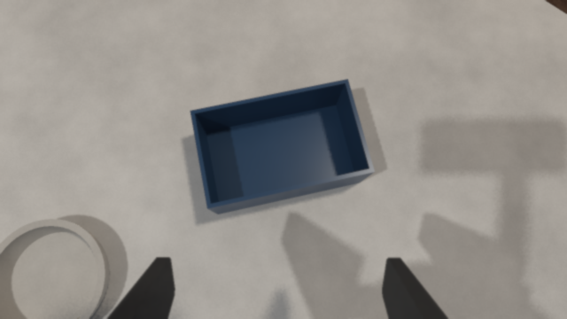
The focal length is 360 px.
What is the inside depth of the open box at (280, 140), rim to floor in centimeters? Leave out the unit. 3.7
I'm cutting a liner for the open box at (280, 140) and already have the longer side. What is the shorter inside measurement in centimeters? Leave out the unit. 5.6
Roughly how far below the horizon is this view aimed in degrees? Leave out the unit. 77
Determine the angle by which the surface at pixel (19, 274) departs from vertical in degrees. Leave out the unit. 90
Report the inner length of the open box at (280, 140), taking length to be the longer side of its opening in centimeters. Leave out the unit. 9.5
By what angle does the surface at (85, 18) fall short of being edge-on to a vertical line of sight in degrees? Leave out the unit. 90
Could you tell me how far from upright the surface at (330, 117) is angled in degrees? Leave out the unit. 90
